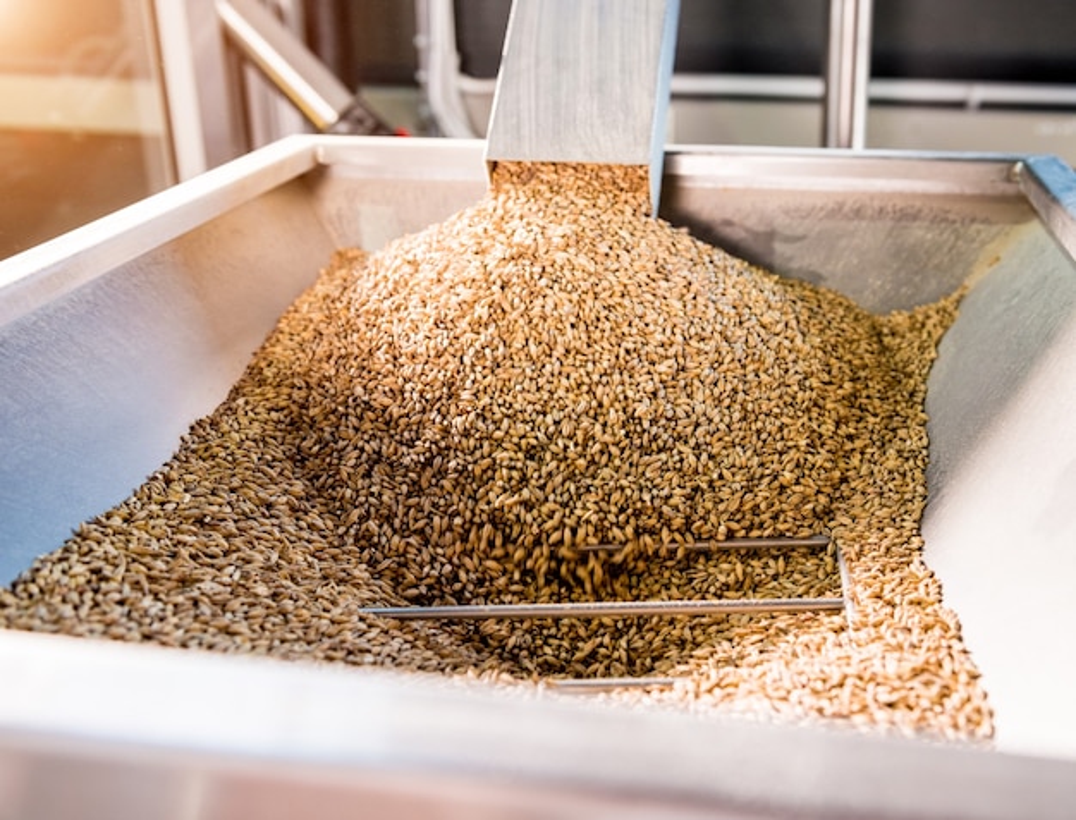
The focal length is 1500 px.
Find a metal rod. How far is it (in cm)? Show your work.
Location: (616, 609)
Opposite edges: (358, 612), (843, 602)
Size in the image = sqrt((843 - 358)**2 + (612 - 602)**2) = 485 px
Actual size ~ 20.0 cm
Distance = focal length * actual size / size in the image = 1500 * 20.0 / 485 = 61.9 cm
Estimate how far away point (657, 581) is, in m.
0.659
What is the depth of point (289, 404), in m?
0.735
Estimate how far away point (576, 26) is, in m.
0.807
